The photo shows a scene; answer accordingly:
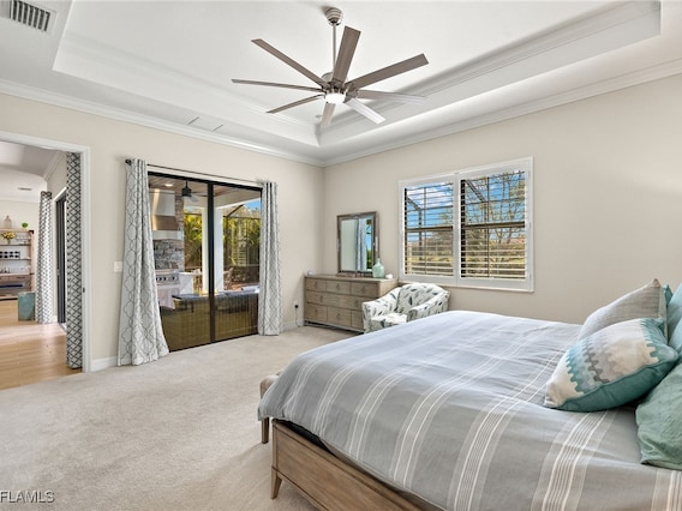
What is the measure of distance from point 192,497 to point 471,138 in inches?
176

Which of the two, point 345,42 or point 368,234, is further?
point 368,234

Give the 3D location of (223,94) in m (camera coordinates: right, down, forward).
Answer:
(-1.42, -1.97, 4.32)

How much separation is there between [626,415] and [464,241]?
137 inches

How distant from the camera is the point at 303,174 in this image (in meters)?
6.12

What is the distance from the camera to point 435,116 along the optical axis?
420 cm

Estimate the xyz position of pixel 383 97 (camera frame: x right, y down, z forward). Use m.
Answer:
(0.36, -1.33, 2.92)

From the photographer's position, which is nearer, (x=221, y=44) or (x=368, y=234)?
(x=221, y=44)

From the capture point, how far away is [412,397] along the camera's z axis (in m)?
1.34

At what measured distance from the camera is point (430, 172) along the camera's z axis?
4.79 meters

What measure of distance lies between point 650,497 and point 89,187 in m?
4.94

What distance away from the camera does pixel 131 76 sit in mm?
3694

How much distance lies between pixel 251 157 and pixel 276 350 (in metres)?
2.92

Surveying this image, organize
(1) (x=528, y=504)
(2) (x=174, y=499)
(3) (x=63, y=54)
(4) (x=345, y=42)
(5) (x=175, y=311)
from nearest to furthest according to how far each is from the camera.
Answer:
(1) (x=528, y=504) < (2) (x=174, y=499) < (4) (x=345, y=42) < (3) (x=63, y=54) < (5) (x=175, y=311)

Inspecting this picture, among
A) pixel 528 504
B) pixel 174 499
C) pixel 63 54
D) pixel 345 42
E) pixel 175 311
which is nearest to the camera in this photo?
pixel 528 504

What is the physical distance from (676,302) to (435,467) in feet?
4.30

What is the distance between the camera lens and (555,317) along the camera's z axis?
3.71 meters

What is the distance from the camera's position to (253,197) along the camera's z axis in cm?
557

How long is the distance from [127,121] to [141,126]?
15 centimetres

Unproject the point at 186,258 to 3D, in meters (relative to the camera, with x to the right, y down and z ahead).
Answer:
(-2.11, 0.04, 4.88)

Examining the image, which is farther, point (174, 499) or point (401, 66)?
point (401, 66)

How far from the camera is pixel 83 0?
2.74m

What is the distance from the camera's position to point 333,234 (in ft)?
20.5
